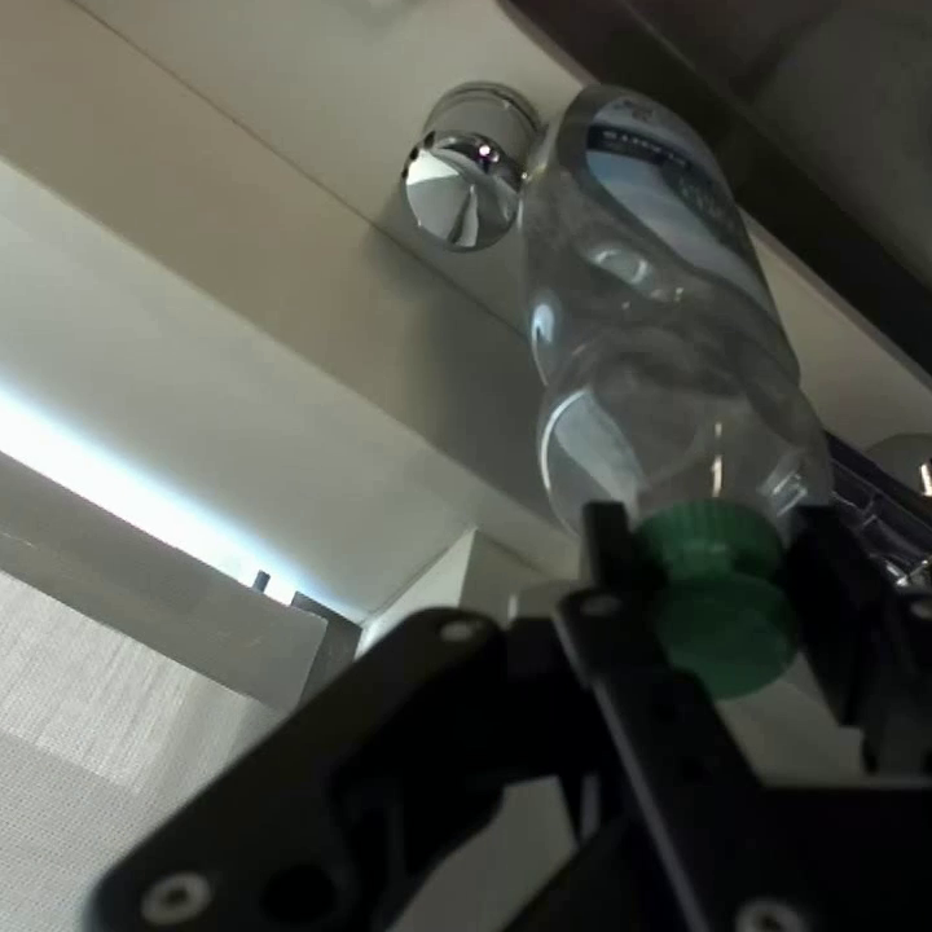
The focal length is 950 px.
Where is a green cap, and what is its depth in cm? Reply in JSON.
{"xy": [720, 612], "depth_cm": 15.0}
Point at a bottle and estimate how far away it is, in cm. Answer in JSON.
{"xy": [680, 429], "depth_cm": 17.1}
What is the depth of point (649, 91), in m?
0.497
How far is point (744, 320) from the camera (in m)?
0.189
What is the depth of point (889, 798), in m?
0.094
